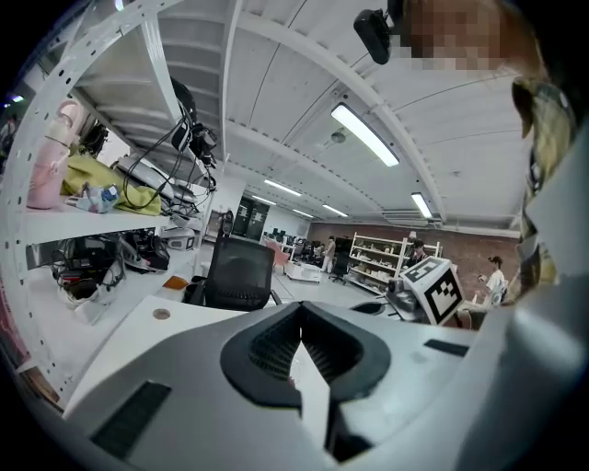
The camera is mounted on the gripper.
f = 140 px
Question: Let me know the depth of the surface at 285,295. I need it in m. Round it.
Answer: 2.54 m.

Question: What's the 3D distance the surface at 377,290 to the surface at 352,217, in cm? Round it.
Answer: 281 cm.

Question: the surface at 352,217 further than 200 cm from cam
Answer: Yes.

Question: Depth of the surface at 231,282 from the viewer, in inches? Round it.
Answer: 37 in.

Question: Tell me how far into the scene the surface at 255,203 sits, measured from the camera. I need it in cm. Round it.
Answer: 496 cm.

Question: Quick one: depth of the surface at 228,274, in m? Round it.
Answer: 0.96 m.

